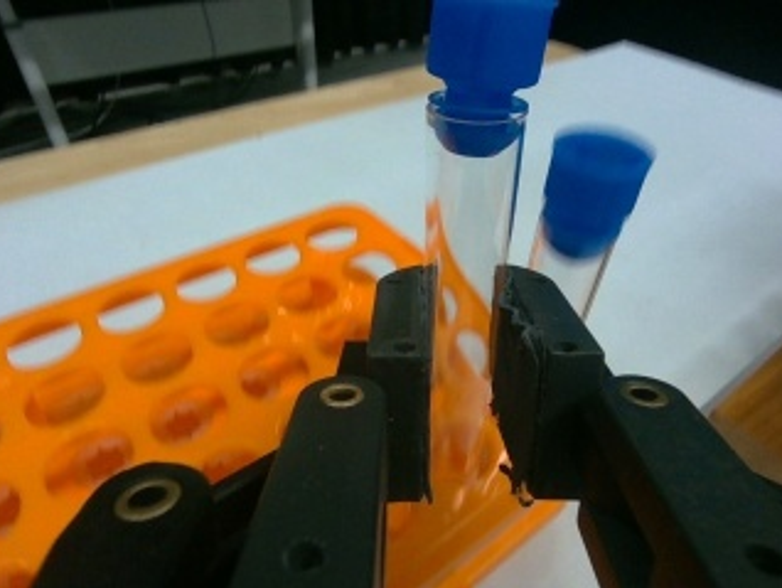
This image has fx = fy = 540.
[request] How much jaw opening does the blue cap at pixel (601, 161) require, in cm?
[reply] About 1.5 cm
[request] What's the physical length of the blue cap at pixel (601, 161), in cm?
[reply] About 2.2 cm
